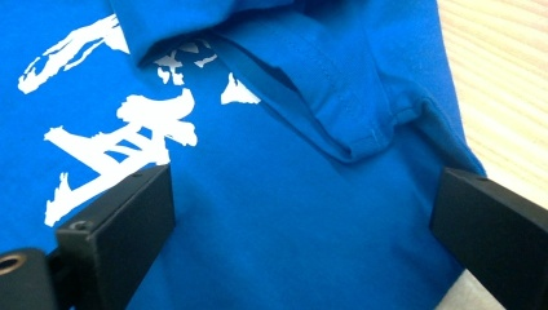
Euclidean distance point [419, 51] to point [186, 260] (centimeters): 10.6
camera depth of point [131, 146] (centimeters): 9.7
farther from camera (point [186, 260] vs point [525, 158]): point [525, 158]
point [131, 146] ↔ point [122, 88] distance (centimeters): 2.7
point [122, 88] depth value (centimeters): 10.8
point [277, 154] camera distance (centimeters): 9.5
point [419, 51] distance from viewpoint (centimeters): 10.2
